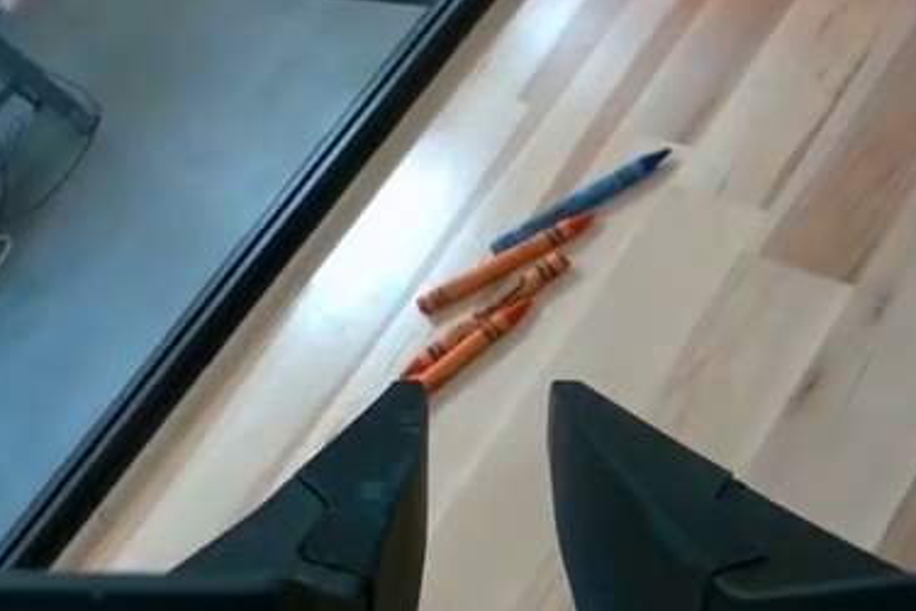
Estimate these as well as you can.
**Question:** After mirroring the image top-to-bottom, which would appear higher, the red-orange crayon near <546, 268> or the blue crayon near <632, 171>?
**Answer:** the red-orange crayon

**Question:** If you spun the picture half a turn, which of the red-orange crayon near <546, 268> or the blue crayon near <632, 171> would sit higher in the frame?
**Answer:** the red-orange crayon

